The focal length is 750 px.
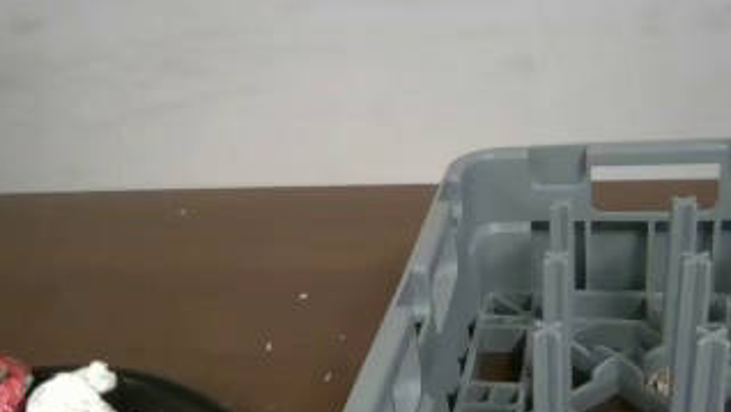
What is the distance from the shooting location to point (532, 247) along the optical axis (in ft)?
1.40

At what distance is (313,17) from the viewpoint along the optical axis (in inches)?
24.43

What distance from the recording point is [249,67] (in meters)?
0.65

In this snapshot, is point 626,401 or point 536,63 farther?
point 536,63

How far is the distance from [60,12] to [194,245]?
26.5 centimetres

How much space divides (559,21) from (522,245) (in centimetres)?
22.0

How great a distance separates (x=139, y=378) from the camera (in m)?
0.40

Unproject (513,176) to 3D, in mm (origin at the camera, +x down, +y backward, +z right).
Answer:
(-16, -418, 80)

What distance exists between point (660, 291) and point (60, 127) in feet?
1.91

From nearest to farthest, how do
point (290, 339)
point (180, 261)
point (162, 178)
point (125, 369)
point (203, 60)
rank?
point (125, 369) → point (290, 339) → point (180, 261) → point (203, 60) → point (162, 178)

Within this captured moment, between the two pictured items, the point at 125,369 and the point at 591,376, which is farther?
the point at 125,369

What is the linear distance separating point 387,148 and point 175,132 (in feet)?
0.67

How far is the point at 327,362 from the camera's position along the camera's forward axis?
43.3 cm

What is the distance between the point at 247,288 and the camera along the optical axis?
52.6 centimetres

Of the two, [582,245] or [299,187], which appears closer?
[582,245]

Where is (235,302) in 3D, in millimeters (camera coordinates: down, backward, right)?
(67, -510, -91)

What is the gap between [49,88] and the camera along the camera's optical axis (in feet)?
2.36

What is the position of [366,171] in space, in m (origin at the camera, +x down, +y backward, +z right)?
(-0.029, -0.665, 0.000)

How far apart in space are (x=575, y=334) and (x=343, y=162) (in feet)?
1.04

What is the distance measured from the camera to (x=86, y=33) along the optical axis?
683 mm

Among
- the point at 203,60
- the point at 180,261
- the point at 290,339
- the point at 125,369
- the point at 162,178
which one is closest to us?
the point at 125,369

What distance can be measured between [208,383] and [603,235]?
0.24 m

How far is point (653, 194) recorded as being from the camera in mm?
560
